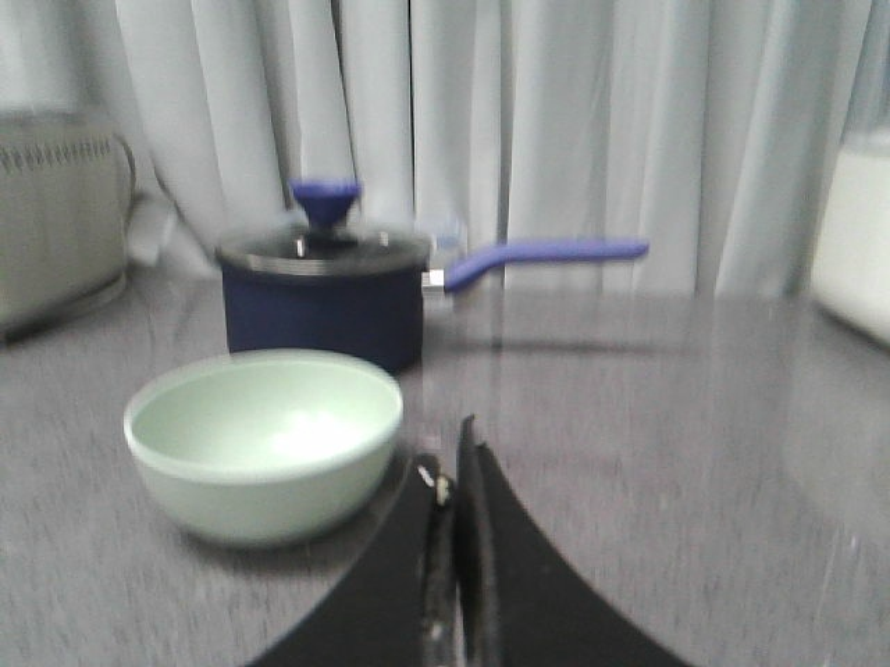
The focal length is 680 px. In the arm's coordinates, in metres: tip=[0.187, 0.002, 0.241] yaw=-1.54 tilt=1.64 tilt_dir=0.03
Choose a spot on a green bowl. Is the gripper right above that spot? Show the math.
Green bowl: pixel (257, 448)
Where the gripper would land: below the image
Offset right in the image ≈ -0.115 m
Offset up in the image ≈ 0.258 m
Image right, in the arm's axes = (cos(yaw), sin(yaw)) = (cos(-1.54), sin(-1.54)) = (0.031, -1.000)
Image up, in the arm's axes = (-sin(yaw), cos(yaw)) = (1.000, 0.031)
Move = offset right · image right + offset up · image up = -0.115 · (0.031, -1.000) + 0.258 · (1.000, 0.031) = (0.254, 0.123) m
Target = tip + move = (0.187, 0.002) + (0.254, 0.123) = (0.441, 0.125) m
Length of the move = √(0.254² + 0.123²) = 0.282 m
Lined up (within 0.02 m)? 0.282 ≥ 0.02, so no
